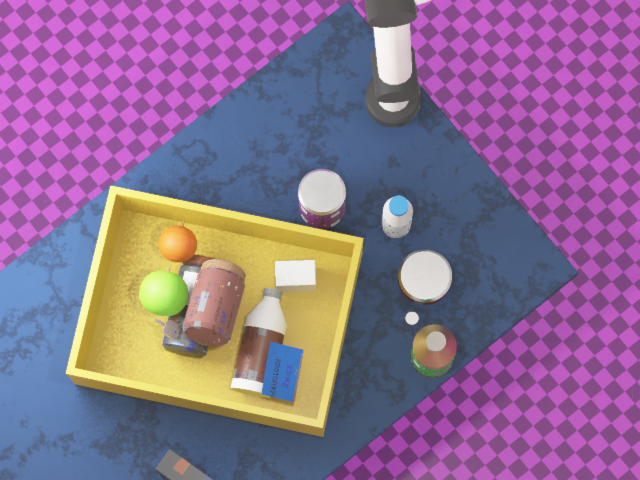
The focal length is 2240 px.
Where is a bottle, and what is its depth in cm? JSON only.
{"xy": [258, 342], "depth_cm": 346.8}
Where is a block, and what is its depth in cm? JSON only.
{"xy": [295, 276], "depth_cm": 349.1}
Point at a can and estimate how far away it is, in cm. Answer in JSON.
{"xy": [424, 277], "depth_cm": 351.9}
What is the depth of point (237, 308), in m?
3.421
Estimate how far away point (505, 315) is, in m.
3.542
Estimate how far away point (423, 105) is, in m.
3.611
